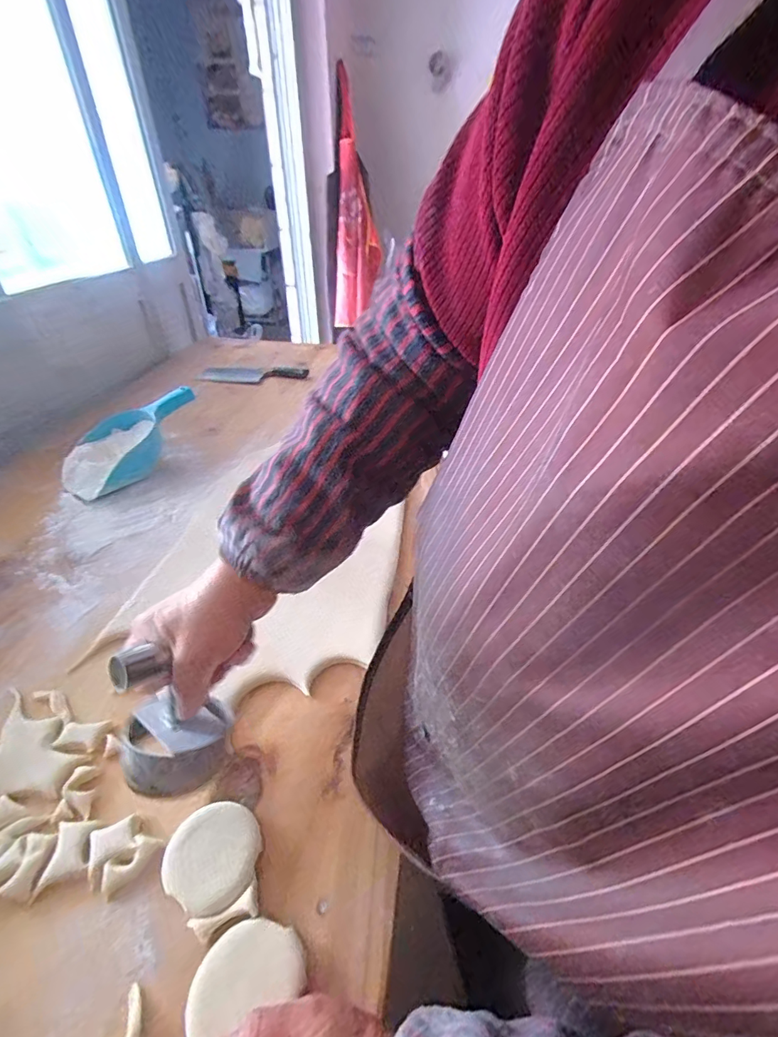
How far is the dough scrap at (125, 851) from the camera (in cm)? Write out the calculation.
Opposite edges: (87, 879), (144, 824)
True span ≈ 6.3 cm
Apparent span = √((144 − 87)² + (879 − 824)²) = 79 px
Focal length ≈ 450 px
Depth = focal length × true span / apparent span = 450 × 6.3 / 79 = 35.9 cm
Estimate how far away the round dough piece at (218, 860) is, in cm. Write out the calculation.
Opposite edges: (211, 804), (211, 917)
True span ≈ 9.1 cm
Apparent span = 917 − 804 = 113 px
Depth = focal length × true span / apparent span = 450 × 9.1 / 113 = 36.2 cm
